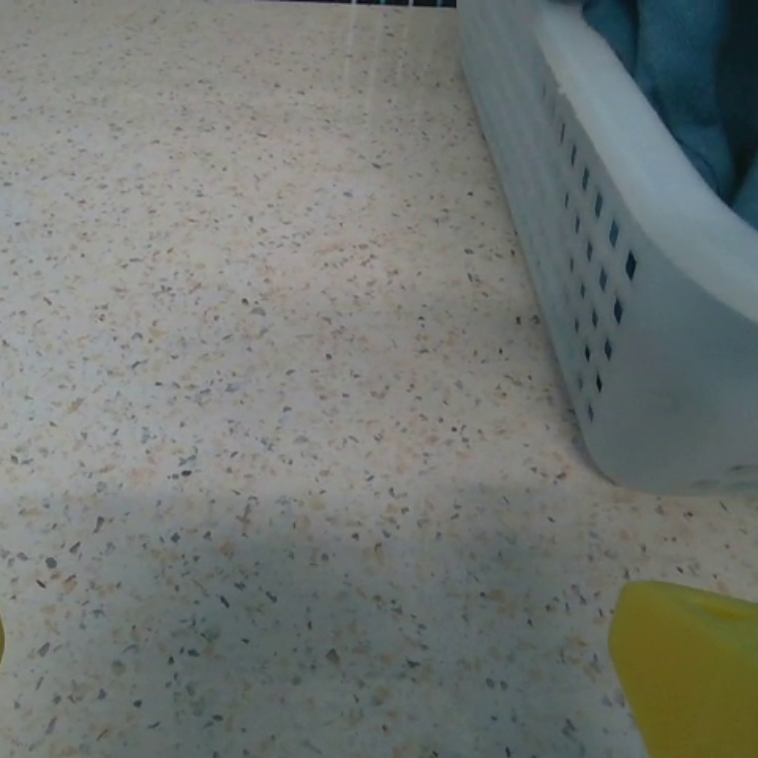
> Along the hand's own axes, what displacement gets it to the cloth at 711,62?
7.6 cm right, 7.6 cm up, 6.1 cm forward
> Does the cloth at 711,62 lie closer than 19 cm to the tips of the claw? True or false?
true
